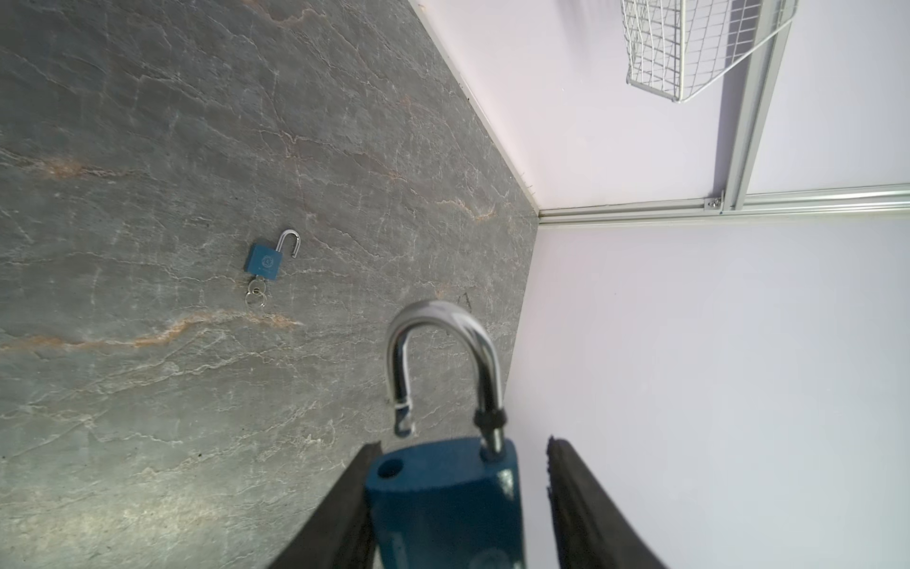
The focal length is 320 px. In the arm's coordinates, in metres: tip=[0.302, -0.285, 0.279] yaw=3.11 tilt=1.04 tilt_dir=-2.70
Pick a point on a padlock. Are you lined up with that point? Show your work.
Padlock: at (263, 261)
Going straight down, the gripper lands at: (161, 342)
Gap right in the picture ≈ 0.067 m
Gap up in the picture ≈ 0.055 m
Picture right, in the arm's axes = (cos(yaw), sin(yaw)) = (cos(3.11), sin(3.11)) = (-1.000, 0.032)
Picture up, in the arm's axes = (-sin(yaw), cos(yaw)) = (-0.032, -1.000)
Move = gap right · picture right + gap up · picture up = 0.067 · (-1.000, 0.032) + 0.055 · (-0.032, -1.000) = (-0.069, -0.053) m
Goal = tip + move = (0.302, -0.285) + (-0.069, -0.053) = (0.233, -0.338) m
Distance to move = √((-0.069)² + (-0.053)²) = 0.087 m
Lined up (within 0.02 m)? 0.087 ≥ 0.02, so no
